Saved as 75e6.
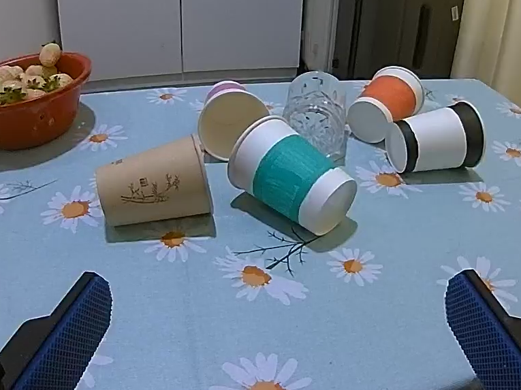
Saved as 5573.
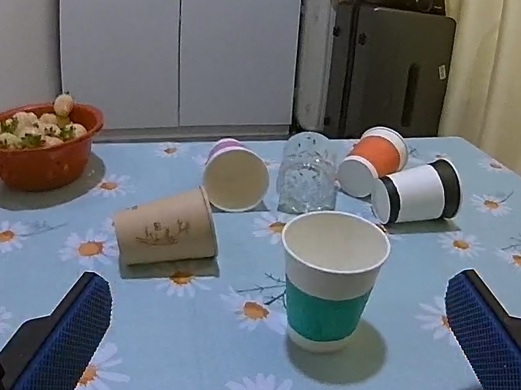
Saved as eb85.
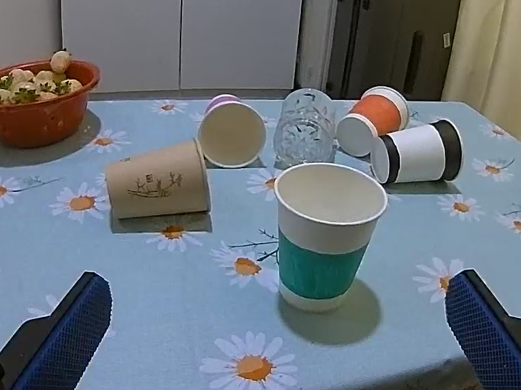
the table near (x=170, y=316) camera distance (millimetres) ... 276
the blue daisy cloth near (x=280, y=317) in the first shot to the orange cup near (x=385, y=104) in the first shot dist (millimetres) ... 282
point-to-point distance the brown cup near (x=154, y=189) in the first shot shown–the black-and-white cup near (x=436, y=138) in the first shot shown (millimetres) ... 273
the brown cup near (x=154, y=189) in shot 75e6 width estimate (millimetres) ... 57
